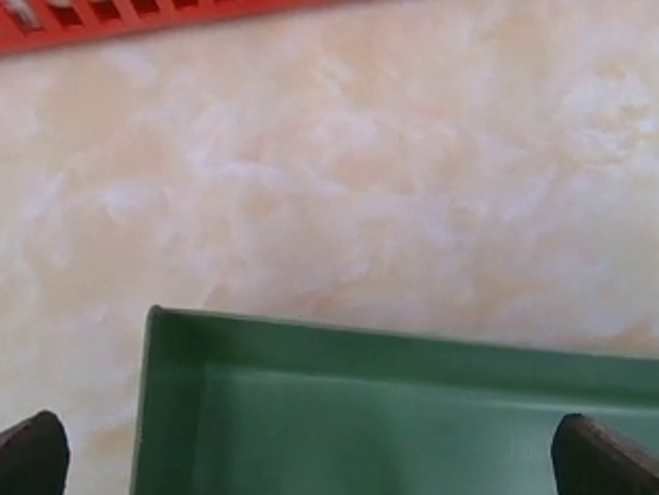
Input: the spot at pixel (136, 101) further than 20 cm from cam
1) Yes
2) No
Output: 1
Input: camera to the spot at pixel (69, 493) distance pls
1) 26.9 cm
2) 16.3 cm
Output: 1
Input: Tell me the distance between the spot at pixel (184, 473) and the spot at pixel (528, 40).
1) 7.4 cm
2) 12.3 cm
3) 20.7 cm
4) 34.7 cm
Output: 3
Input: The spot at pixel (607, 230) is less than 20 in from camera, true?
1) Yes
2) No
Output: 1
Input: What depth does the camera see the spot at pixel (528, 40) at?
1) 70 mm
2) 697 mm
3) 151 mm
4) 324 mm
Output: 4
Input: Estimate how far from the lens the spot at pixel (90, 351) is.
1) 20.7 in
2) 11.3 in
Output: 2
